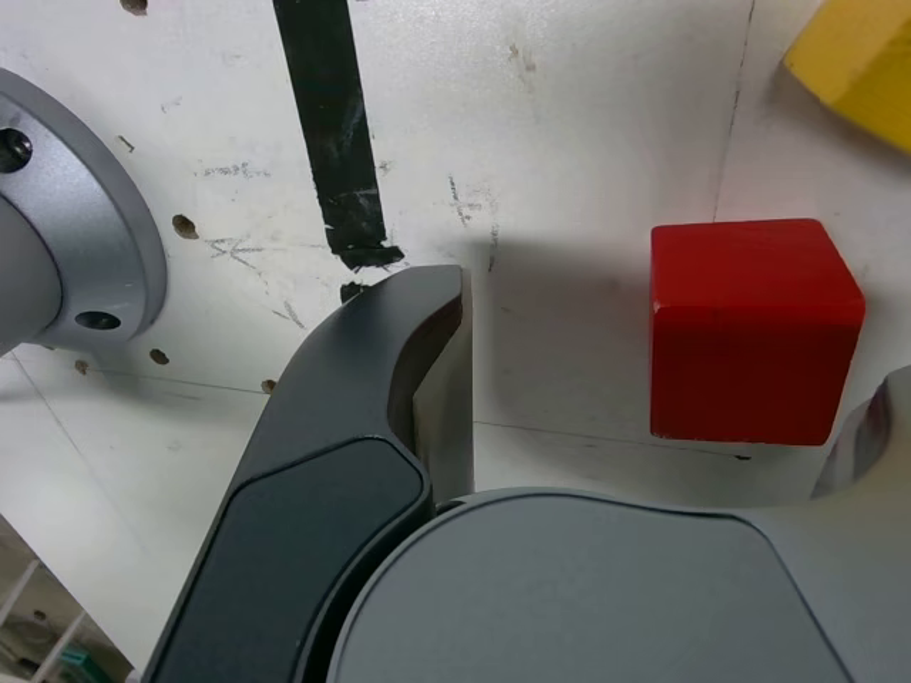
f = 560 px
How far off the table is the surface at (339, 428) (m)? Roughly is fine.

Its height is 0.09 m.

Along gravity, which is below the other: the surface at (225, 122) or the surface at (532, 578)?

It's the surface at (225, 122).

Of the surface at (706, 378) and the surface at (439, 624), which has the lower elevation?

It's the surface at (706, 378).

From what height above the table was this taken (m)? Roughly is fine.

The camera is at 0.14 m.

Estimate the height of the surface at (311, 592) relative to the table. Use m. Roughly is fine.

Its height is 0.12 m.

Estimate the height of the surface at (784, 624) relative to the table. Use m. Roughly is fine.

It's 0.11 m up.

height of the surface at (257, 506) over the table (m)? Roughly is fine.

Its height is 0.11 m.

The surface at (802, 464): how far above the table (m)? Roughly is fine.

It's 0.00 m up.

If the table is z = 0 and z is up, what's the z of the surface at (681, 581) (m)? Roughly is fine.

It's 0.11 m up.

